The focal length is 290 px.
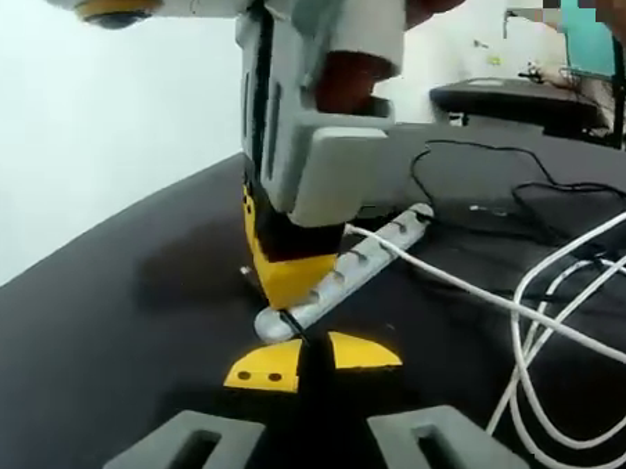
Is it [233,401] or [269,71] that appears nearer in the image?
[233,401]

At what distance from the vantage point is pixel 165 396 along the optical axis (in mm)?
100

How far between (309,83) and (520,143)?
14.72 inches

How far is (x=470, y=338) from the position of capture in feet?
0.348

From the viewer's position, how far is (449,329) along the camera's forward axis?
0.113 m

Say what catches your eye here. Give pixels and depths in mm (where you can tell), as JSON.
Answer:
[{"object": "grey slotted rack", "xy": [355, 267], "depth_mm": 150}, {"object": "thin black wire", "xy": [291, 320]}, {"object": "black table", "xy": [104, 307], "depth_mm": 155}]

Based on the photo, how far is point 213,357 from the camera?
0.119 metres

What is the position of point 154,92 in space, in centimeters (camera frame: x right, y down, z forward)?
(-20.7, -17.9, 30.5)

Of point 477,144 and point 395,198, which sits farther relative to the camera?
point 477,144

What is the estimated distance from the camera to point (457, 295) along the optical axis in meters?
0.128

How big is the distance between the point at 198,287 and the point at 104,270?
0.354ft

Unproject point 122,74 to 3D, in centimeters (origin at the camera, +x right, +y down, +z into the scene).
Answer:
(-23.8, -19.1, 26.4)

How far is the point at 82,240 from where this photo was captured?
0.258m

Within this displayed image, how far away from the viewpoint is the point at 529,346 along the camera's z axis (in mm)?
88

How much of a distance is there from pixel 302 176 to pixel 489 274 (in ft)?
0.397

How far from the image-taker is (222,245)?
203 mm

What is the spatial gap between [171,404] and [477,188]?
25.2 centimetres
